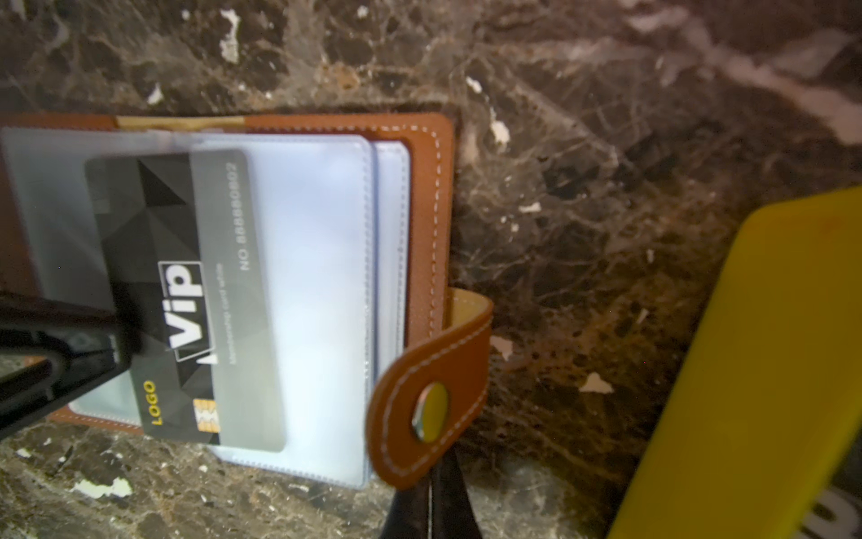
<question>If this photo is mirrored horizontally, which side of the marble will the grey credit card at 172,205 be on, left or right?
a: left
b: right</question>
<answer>b: right</answer>
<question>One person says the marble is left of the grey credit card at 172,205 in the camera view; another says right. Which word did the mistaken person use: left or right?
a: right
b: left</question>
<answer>b: left</answer>
